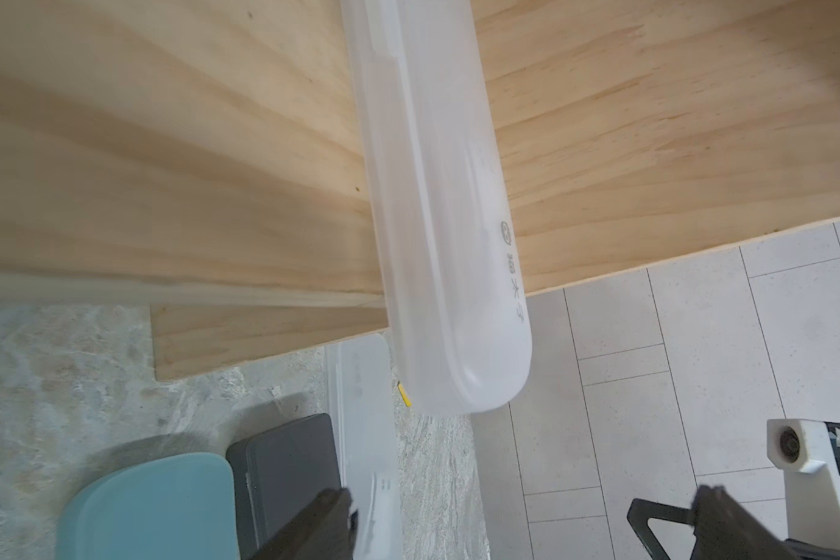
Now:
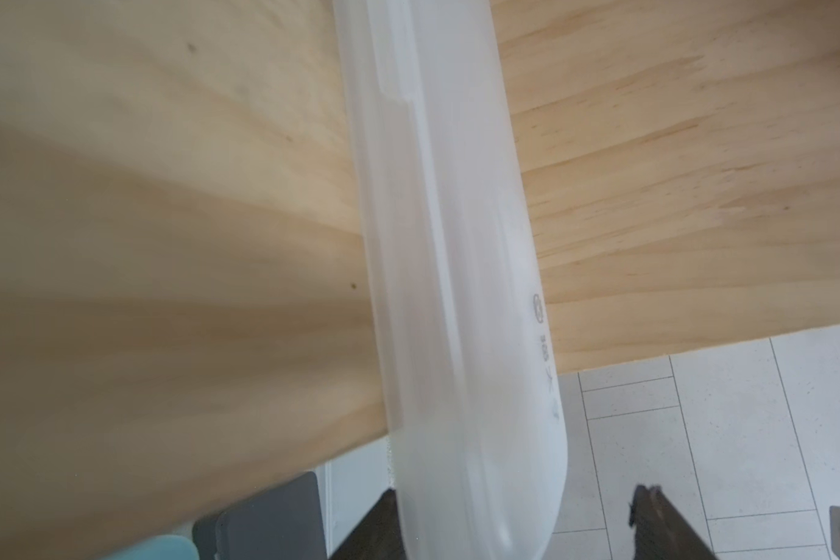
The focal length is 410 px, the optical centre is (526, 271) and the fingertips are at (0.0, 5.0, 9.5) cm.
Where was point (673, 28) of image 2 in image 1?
[618, 3]
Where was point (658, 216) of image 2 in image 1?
[606, 159]
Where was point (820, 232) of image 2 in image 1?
[730, 164]
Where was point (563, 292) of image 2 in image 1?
[530, 227]
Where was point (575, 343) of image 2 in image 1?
[540, 267]
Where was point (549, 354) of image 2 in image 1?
[515, 269]
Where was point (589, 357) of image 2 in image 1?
[552, 278]
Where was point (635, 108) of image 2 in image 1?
[588, 71]
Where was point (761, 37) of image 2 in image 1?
[689, 8]
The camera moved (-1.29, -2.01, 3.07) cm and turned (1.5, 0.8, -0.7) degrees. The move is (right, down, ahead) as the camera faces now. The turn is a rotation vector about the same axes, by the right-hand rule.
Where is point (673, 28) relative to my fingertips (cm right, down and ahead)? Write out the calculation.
In image 1: (618, 3)
Lens distortion: small
Without the rotation = (618, 3) rotated by (-1.5, -0.8, 0.7) degrees = (614, 20)
Disparity in x = 614 - 673 = -59 px
Pixels from centre = 614 - 526 = 88 px
Depth = (focal length * move right - pixels from centre * move ahead) / disparity = (410 * (-1.29) - 88 * 3.07) / (-59) = (-528.9 - 270.16) / (-59) = -799.06 / (-59) = 13.5 cm
Right of the camera ~ 4.9 cm
Down from the camera ~ -7.5 cm
From the fingertips = (right, down, depth) - fingertips = (4.9, -7.5, 13.5) - (0.0, 5.0, 9.5) = (4.9, -12.5, 4.0) cm
Would closing now pinch that exact spot? no
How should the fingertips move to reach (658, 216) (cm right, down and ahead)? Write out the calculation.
In image 1: (606, 159)
Lens distortion: small
Without the rotation = (606, 159) rotated by (-1.5, -0.8, 0.7) degrees = (601, 172)
Disparity in x = 601 - 658 = -57 px
Pixels from centre = 601 - 526 = 75 px
Depth = (focal length * move right - pixels from centre * move ahead) / disparity = (410 * (-1.29) - 75 * 3.07) / (-57) = (-528.9 - 230.25) / (-57) = -759.15 / (-57) = 13.3 cm
Right of the camera = (x - centre x) * depth / focal length = (658 - 526) * 13.3 / 410 = 4.3 cm
Down from the camera = (y - centre y) * depth / focal length = (216 - 271) * 13.3 / 410 = -1.8 cm
From the fingertips = (right, down, depth) - fingertips = (4.3, -1.8, 13.3) - (0.0, 5.0, 9.5) = (4.3, -6.8, 3.8) cm
Would closing now pinch that exact spot? no
